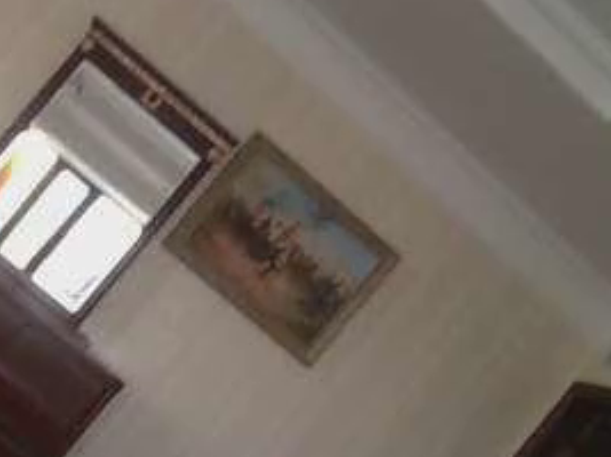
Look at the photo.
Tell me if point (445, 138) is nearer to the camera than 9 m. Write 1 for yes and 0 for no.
1

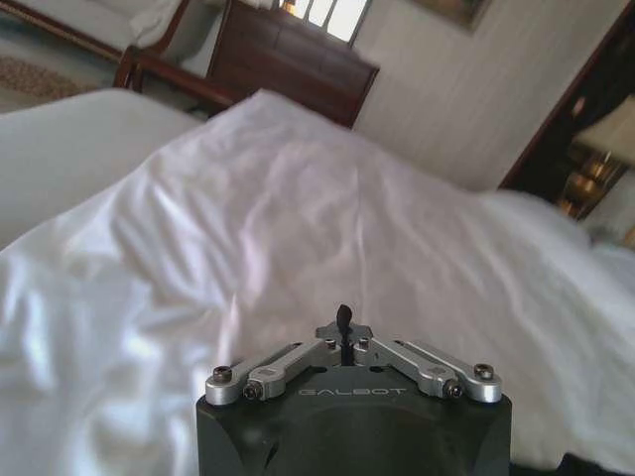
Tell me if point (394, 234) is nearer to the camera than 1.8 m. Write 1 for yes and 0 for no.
1

